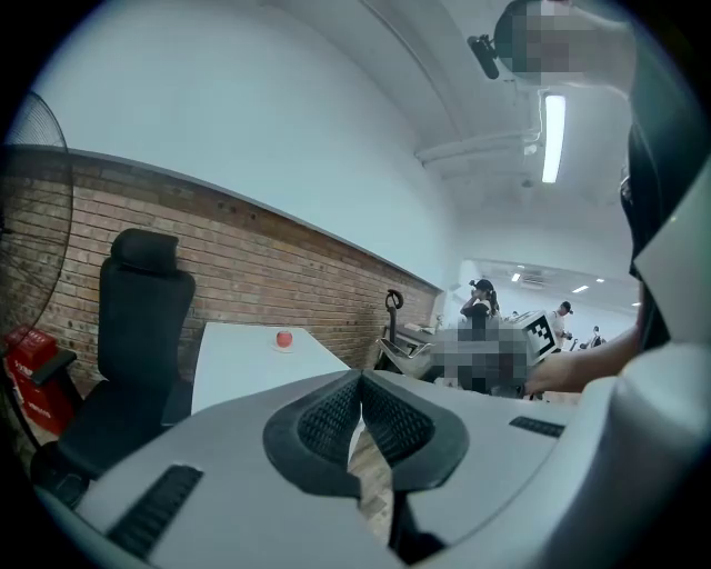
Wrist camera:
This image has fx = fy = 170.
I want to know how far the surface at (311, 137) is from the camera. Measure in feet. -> 2.8 ft.
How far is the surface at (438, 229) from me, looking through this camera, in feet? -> 7.4 ft.
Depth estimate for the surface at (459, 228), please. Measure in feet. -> 9.2 ft.
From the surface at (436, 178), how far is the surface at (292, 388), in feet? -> 9.2 ft.
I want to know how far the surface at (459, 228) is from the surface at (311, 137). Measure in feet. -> 9.7 ft.
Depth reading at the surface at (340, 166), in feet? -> 3.4 ft.
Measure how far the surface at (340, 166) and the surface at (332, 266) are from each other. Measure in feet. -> 2.4 ft.
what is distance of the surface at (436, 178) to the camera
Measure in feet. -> 6.8 ft.
